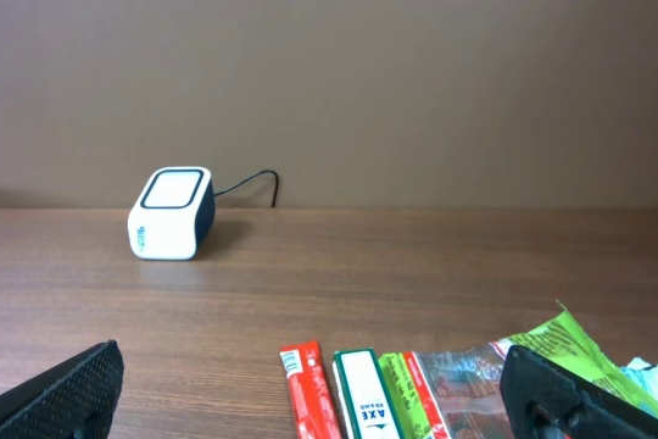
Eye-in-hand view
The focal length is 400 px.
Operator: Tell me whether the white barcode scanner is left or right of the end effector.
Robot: left
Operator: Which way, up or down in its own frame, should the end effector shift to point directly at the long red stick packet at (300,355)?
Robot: down
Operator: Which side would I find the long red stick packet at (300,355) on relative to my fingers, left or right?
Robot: left
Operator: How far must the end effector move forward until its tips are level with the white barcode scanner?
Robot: 0.38m
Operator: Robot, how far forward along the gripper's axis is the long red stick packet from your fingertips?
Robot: 0.19m
